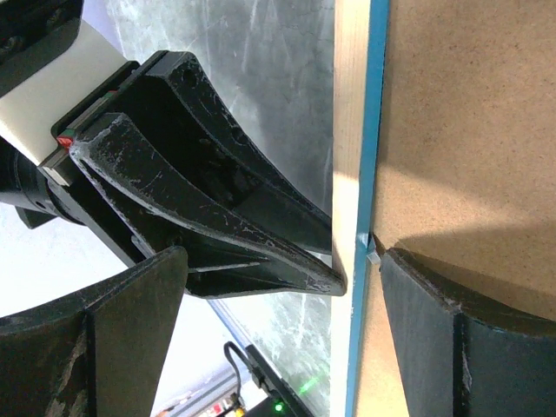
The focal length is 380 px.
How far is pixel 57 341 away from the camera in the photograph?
0.072m

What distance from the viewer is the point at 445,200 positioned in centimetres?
11.1

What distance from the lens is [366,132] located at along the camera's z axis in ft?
0.404

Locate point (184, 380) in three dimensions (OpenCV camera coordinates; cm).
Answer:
(-18.1, 33.7, 74.5)

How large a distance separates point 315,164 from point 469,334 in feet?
0.424

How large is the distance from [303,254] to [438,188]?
6.8cm

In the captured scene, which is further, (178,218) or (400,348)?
(178,218)

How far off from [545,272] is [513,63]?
0.053 m

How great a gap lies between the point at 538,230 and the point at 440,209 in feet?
0.094

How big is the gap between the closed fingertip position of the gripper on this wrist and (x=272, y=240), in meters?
0.010

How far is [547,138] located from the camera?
79 millimetres

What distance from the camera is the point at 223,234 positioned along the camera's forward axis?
150mm

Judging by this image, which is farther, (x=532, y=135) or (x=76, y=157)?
(x=76, y=157)

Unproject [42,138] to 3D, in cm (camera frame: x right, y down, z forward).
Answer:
(-8.4, -2.5, 13.9)

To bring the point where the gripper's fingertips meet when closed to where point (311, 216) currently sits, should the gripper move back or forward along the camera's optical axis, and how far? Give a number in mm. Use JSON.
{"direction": "forward", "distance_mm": 27}

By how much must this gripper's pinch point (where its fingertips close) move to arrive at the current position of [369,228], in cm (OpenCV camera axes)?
(3.4, -1.0, 0.1)

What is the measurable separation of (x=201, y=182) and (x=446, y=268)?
0.387 feet

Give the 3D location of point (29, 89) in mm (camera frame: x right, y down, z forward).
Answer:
(-86, -41, 134)

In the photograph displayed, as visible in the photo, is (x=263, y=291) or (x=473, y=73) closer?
(x=473, y=73)

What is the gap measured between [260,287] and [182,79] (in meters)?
0.099

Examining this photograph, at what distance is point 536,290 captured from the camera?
0.097 m

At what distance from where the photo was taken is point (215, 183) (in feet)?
0.613

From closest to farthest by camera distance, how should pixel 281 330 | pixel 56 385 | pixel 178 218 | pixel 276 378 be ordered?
pixel 56 385
pixel 178 218
pixel 281 330
pixel 276 378

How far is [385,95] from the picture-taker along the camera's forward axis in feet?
0.376

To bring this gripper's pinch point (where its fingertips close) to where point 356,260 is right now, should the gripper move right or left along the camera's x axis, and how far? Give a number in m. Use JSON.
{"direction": "right", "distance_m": 0.031}

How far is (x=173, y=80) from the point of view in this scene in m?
0.152

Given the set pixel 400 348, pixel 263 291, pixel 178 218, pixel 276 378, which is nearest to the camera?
pixel 400 348
